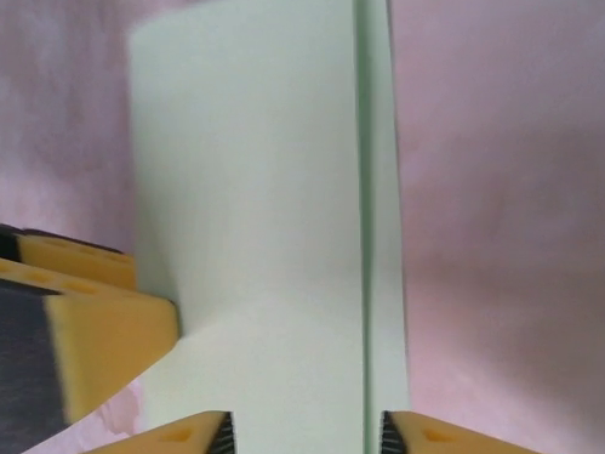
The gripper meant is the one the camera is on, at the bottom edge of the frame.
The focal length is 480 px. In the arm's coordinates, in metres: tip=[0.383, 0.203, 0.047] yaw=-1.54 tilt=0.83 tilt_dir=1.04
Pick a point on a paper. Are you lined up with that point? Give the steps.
Paper: at (245, 78)
Going straight down, the gripper lands at: (410, 386)
Offset right in the picture ≈ -0.053 m
Offset up in the picture ≈ 0.087 m
Picture right, in the arm's axes = (cos(yaw), sin(yaw)) = (cos(-1.54), sin(-1.54)) = (0.031, -1.000)
Picture up, in the arm's axes = (-sin(yaw), cos(yaw)) = (1.000, 0.031)
Move = offset right × picture right + offset up × picture up = -0.053 × (0.031, -1.000) + 0.087 × (1.000, 0.031) = (0.085, 0.056) m
Target = tip + move = (0.383, 0.203) + (0.085, 0.056) = (0.468, 0.259) m
Distance to move = √(0.085² + 0.056²) = 0.102 m
Lined up (within 0.02 m)? 0.102 ≥ 0.02, so no
